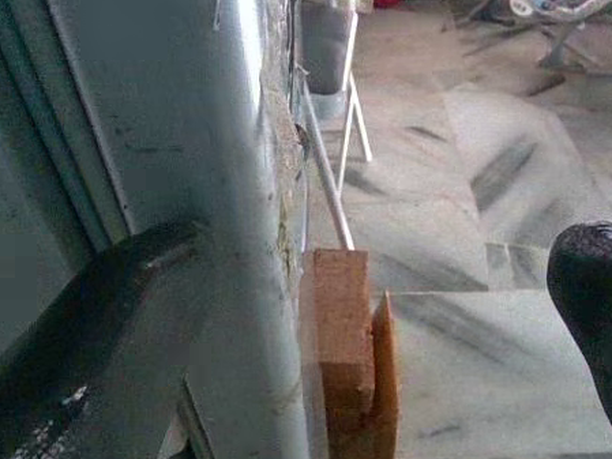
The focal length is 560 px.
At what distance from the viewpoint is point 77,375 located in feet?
0.209

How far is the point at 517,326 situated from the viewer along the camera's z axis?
0.994 meters

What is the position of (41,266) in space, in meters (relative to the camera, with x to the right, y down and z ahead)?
(-0.049, 0.007, 0.107)

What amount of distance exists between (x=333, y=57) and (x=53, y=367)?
93.2 cm

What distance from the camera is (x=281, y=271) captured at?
122 mm

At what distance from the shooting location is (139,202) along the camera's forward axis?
10.0cm

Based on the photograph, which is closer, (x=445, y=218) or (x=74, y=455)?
(x=74, y=455)

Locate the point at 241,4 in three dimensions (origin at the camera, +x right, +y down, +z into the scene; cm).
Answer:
(-1.0, -3.5, 8.7)

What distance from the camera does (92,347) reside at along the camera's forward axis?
66 mm

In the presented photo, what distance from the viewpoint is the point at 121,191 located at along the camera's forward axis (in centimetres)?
9.9

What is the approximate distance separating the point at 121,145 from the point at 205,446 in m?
0.101

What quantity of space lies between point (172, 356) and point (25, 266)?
41 mm

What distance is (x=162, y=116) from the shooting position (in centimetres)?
8.9

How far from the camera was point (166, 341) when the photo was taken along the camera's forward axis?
81 millimetres

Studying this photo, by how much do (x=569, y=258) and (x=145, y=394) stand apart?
0.235ft

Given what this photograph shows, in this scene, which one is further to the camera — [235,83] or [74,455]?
[235,83]

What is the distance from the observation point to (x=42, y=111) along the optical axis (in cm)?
9.0

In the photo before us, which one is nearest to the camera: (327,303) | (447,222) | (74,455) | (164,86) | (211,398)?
(74,455)

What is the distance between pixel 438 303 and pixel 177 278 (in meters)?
0.998

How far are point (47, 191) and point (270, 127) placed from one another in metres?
0.040

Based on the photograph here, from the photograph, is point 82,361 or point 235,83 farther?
point 235,83

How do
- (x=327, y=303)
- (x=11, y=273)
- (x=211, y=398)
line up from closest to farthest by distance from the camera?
1. (x=11, y=273)
2. (x=211, y=398)
3. (x=327, y=303)

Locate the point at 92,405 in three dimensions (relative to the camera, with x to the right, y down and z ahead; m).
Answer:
(-0.023, 0.019, 0.063)
